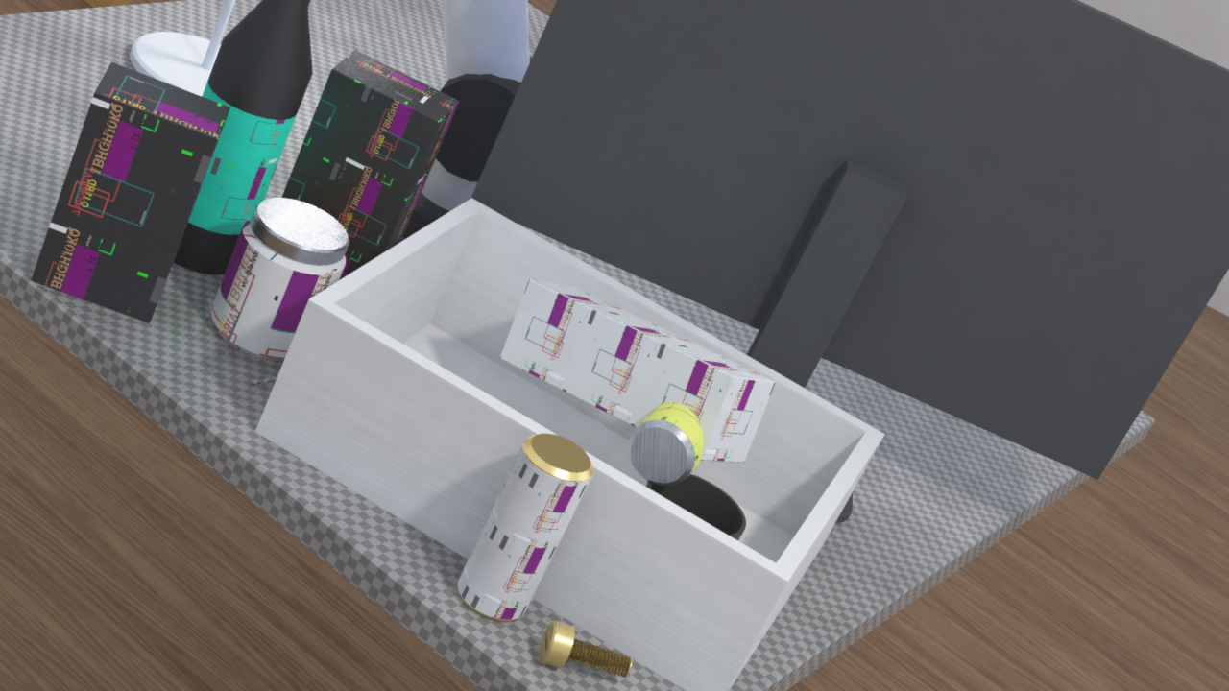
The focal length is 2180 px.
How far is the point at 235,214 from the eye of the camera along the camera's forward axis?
5.845ft

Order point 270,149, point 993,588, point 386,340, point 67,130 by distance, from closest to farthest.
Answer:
point 386,340 → point 270,149 → point 67,130 → point 993,588

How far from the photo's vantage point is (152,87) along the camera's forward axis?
5.433 feet

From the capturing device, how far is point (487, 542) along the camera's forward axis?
5.020 ft

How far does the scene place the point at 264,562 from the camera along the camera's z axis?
104.79 inches

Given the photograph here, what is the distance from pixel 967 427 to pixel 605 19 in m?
0.625

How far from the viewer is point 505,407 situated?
1565mm

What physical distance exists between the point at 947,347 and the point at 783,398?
0.181m

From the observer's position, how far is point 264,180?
5.844 ft

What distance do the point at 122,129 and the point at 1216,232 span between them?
35.10 inches

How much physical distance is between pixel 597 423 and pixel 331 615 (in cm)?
87.6

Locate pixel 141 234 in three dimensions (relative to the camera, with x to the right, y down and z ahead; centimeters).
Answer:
(-36.1, -8.5, 166.4)

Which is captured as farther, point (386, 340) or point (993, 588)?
point (993, 588)

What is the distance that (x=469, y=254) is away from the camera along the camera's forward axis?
72.83 inches

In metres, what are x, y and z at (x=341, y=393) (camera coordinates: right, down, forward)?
(-0.200, 0.035, 1.596)

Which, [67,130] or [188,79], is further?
[188,79]

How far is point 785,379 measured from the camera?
179.8cm
